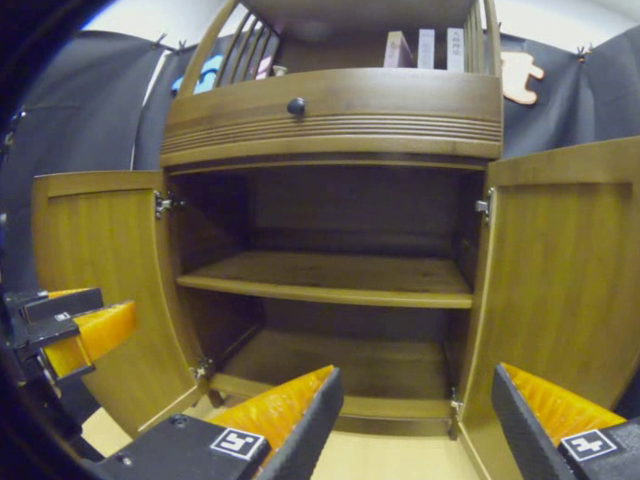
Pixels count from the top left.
Question: What's the camera depth reading for the dark knob at pixel (296, 107)?
Answer: roughly 34.4 centimeters

Question: which one is more distant the wooden shoe cabinet at pixel (333, 130) or pixel (351, 401)
Answer: pixel (351, 401)

Question: From the camera's point of view, is pixel (414, 83) more than 10 centimeters away?
Answer: yes

Question: From the camera's point of view, which is nearer: pixel (611, 181) or pixel (451, 260)?
Answer: pixel (611, 181)

Question: Please report how much more distance separates the camera from pixel (234, 319) than from pixel (252, 380).
Answer: roughly 12.3 centimeters

